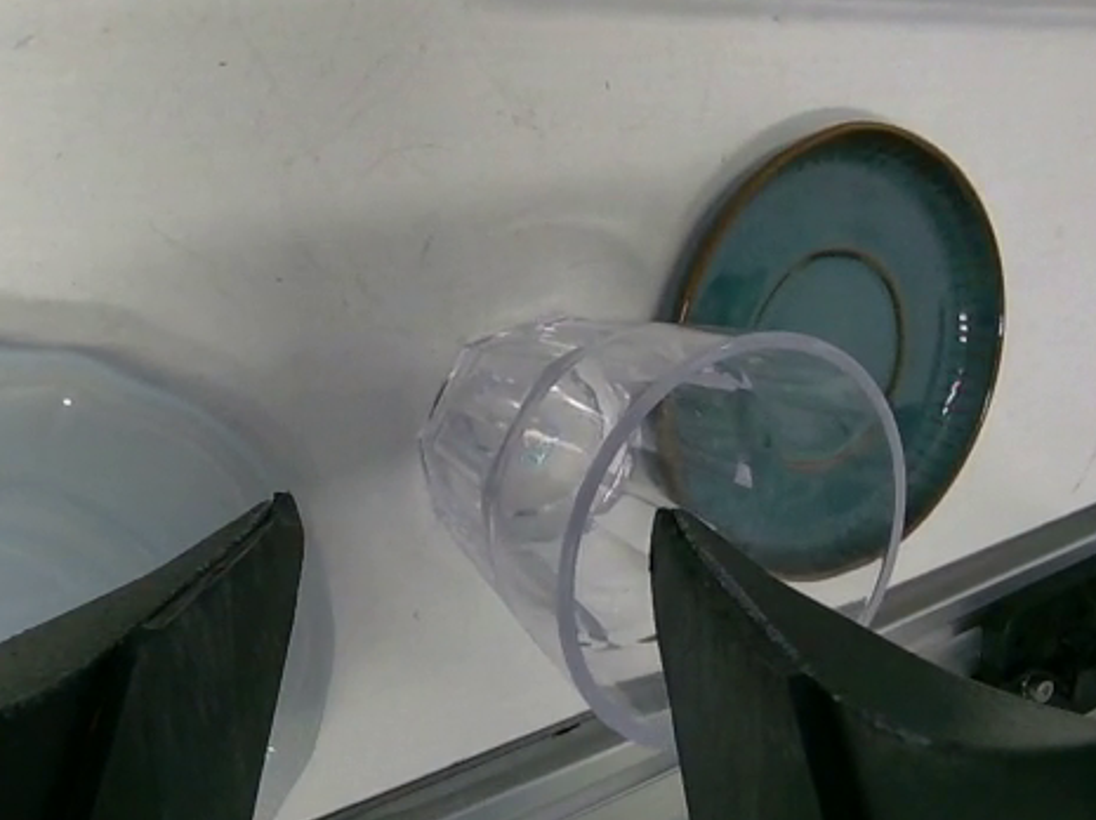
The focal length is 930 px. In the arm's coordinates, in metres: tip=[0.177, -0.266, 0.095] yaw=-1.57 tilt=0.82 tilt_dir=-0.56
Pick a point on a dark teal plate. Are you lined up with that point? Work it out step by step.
Dark teal plate: pixel (856, 241)
Going straight down, the gripper lands at: (313, 420)
Error right in the picture ≈ 0.170 m
Error up in the picture ≈ 0.042 m
Picture right, in the arm's axes = (cos(yaw), sin(yaw)) = (cos(-1.57), sin(-1.57)) = (0.001, -1.000)
Picture up, in the arm's axes = (-sin(yaw), cos(yaw)) = (1.000, 0.001)
Move = error right · picture right + error up · picture up = 0.170 · (0.001, -1.000) + 0.042 · (1.000, 0.001) = (0.042, -0.170) m
New position = tip + move = (0.177, -0.266) + (0.042, -0.170) = (0.219, -0.436) m
Distance to move = √(0.042² + (-0.170)²) = 0.175 m
Lined up (within 0.02 m)? 0.175 ≥ 0.02, so no
